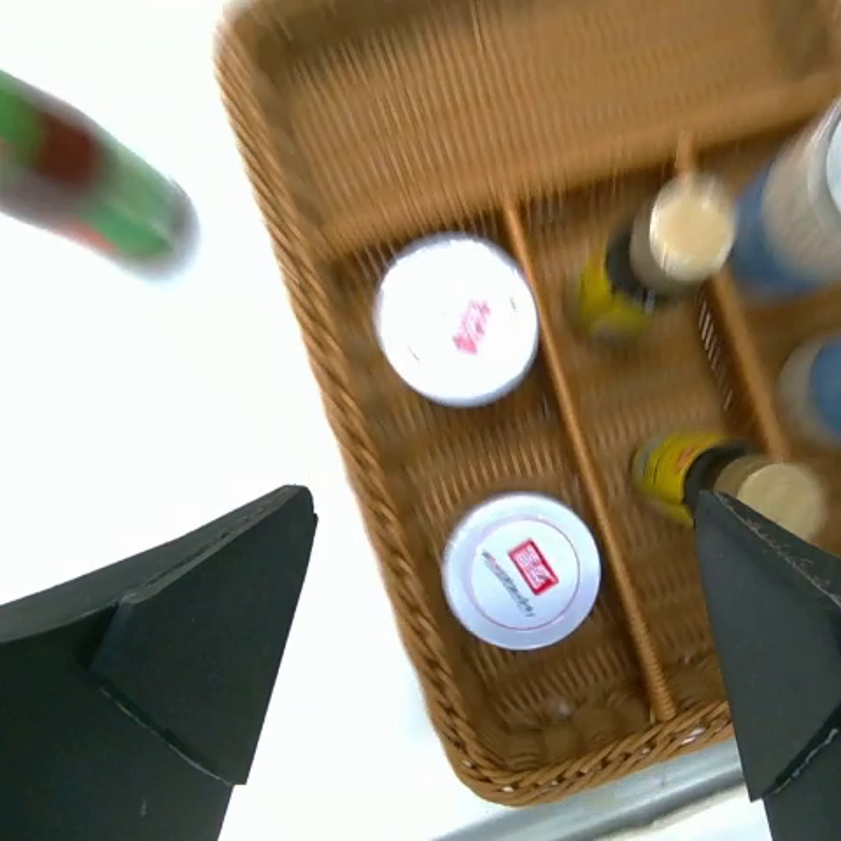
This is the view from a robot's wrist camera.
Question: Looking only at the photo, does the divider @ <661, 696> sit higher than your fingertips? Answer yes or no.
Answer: No.

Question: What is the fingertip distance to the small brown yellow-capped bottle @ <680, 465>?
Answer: 14.4 centimetres.

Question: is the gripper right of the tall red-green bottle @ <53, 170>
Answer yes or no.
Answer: Yes.

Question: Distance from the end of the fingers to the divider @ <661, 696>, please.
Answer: 21.1 centimetres.

